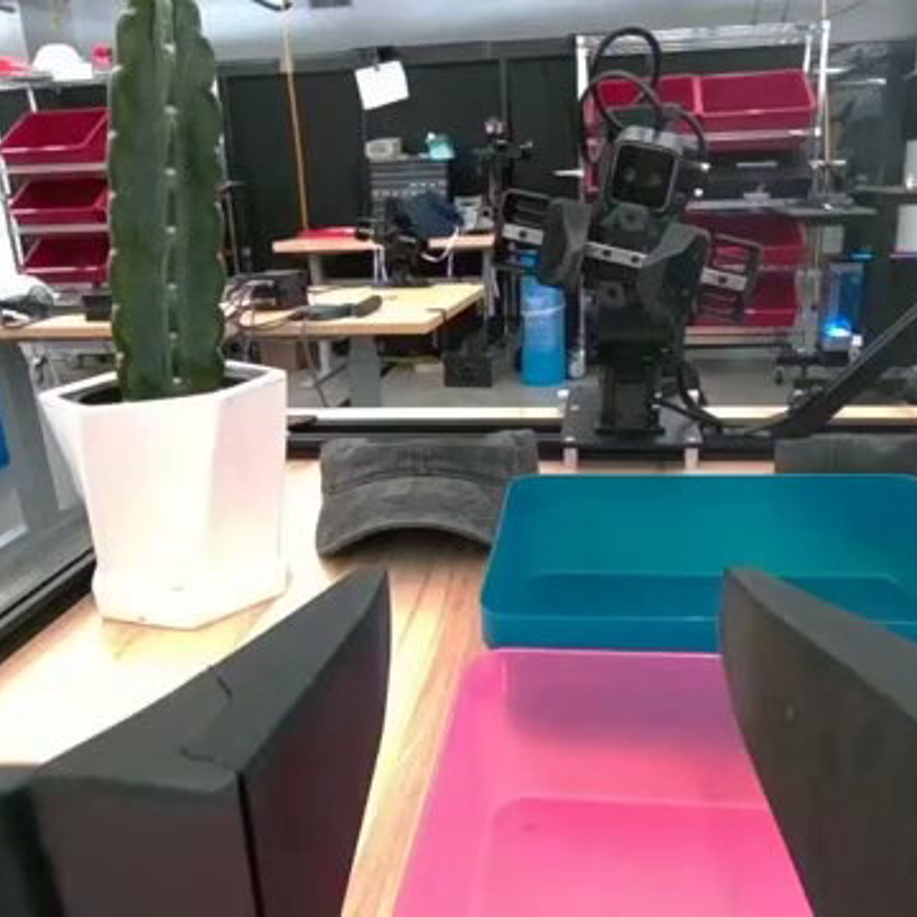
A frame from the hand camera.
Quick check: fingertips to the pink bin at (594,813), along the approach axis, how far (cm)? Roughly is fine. Around 18 cm
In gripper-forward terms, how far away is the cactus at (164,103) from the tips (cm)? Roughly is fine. Around 40 cm
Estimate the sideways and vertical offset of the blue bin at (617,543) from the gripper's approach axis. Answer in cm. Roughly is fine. Right: 7 cm / down: 18 cm
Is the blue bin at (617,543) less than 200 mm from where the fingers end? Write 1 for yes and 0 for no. 0
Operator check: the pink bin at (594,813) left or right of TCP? Right
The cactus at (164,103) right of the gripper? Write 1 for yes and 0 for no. 0
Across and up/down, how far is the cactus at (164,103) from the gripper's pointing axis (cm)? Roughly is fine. Left: 19 cm / up: 9 cm
